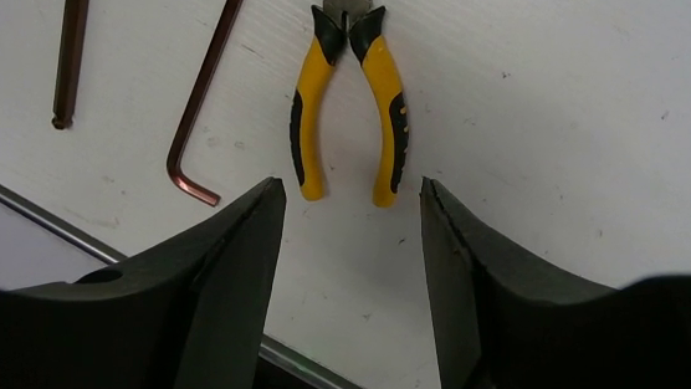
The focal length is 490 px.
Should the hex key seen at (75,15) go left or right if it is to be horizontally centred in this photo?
right
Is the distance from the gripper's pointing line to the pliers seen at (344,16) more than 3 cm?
no
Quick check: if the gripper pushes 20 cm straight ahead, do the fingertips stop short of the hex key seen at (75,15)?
no
